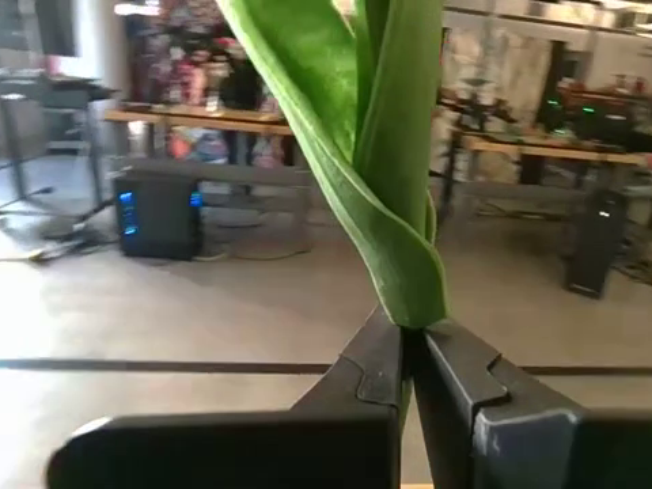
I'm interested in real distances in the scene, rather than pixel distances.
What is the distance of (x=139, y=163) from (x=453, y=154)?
224.1 cm

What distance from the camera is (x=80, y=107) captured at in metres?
2.972

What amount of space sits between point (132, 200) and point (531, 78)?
347.0cm

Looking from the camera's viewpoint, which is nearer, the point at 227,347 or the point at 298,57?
the point at 298,57

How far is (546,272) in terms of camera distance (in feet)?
9.899

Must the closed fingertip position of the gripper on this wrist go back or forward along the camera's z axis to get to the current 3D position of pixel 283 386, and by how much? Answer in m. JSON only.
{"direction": "forward", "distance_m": 1.720}

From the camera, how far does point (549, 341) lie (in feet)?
7.270

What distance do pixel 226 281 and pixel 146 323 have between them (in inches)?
21.46

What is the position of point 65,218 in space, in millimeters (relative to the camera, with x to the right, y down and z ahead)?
(-1751, -180, 3184)

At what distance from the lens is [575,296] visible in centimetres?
270.5

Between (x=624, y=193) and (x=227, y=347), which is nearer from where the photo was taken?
(x=227, y=347)

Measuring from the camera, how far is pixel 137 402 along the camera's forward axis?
1719 millimetres

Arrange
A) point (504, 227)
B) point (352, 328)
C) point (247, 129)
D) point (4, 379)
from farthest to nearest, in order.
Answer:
1. point (504, 227)
2. point (247, 129)
3. point (352, 328)
4. point (4, 379)

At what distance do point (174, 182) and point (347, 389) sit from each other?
9.427 feet

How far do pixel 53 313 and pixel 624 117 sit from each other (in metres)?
3.958

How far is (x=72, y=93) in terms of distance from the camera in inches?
114.36

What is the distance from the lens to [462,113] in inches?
129.27

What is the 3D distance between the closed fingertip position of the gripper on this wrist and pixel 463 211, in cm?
348.8

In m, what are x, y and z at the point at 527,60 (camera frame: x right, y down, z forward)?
(1.837, -1.679, 3.826)

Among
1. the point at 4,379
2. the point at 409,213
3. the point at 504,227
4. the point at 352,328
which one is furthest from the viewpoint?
the point at 504,227

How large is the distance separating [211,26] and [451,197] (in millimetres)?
2225

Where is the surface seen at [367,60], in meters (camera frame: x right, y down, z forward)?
(0.008, -0.035, 0.082)

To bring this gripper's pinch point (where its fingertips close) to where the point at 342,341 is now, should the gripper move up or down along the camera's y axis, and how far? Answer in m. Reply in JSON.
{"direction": "down", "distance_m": 0.451}

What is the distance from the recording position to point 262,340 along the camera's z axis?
2.129 m

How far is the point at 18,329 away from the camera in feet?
6.969

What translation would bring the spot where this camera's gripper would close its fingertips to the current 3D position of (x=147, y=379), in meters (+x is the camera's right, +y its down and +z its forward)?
(-0.728, 0.521, 1.733)

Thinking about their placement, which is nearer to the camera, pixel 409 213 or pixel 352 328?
pixel 409 213
